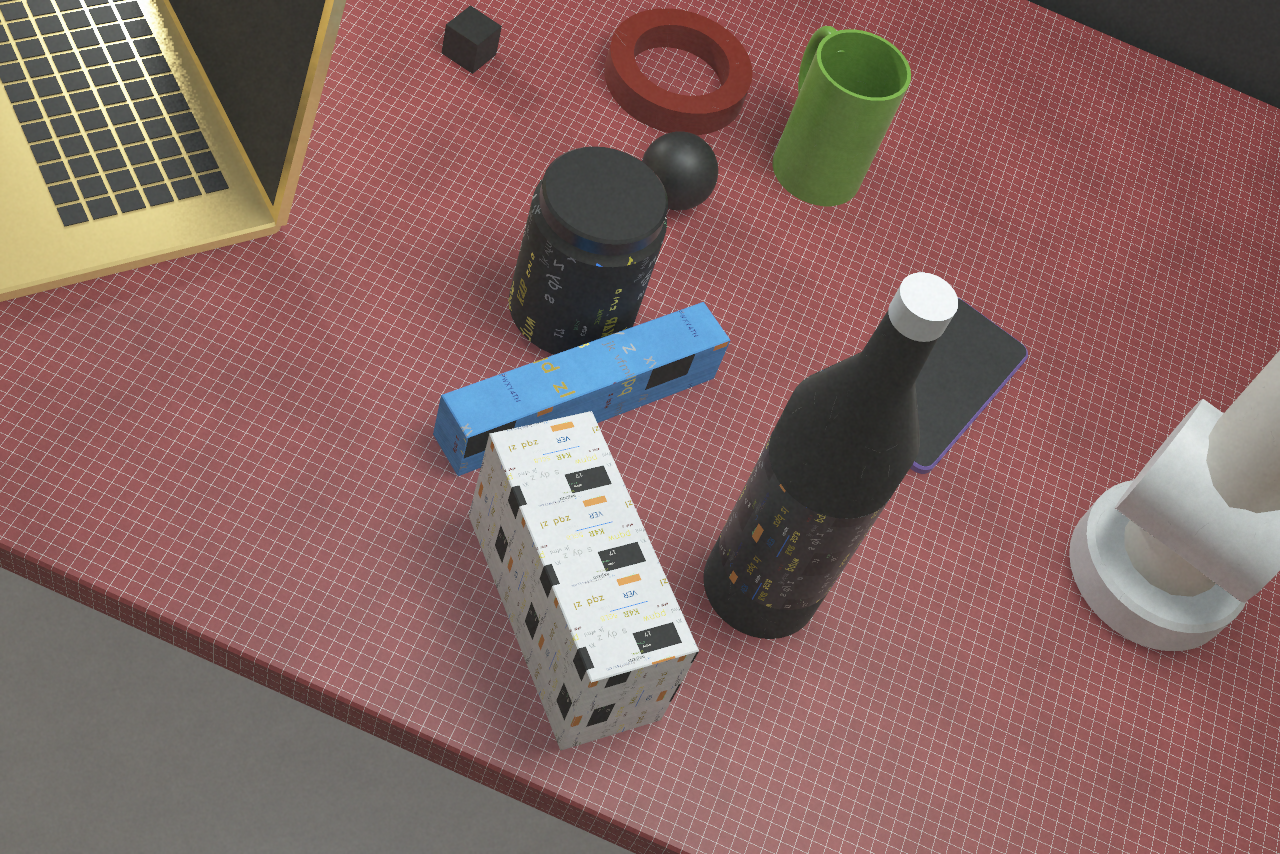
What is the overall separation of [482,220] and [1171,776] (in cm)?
59.2

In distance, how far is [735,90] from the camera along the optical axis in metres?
1.260

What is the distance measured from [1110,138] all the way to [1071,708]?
53.5 centimetres

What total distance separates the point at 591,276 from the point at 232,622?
0.304 metres

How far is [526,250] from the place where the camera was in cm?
106.2

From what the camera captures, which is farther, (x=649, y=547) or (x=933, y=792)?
(x=933, y=792)

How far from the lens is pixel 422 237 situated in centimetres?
114.5

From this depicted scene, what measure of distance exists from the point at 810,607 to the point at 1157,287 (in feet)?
1.502

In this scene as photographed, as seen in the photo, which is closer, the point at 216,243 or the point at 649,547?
the point at 649,547

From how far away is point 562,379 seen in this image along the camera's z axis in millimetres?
1046

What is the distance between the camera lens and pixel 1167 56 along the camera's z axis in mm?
1448

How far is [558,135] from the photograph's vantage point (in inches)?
48.30

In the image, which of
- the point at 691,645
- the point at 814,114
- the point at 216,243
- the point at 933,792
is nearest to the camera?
the point at 691,645

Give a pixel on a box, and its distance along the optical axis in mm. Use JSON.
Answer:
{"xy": [583, 382], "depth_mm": 1048}

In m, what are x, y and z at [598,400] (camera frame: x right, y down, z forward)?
(-0.027, -0.017, 1.062)

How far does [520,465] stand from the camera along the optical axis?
944 mm

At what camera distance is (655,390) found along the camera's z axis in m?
1.096

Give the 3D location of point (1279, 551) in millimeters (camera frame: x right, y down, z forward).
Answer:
(384, 75, 987)
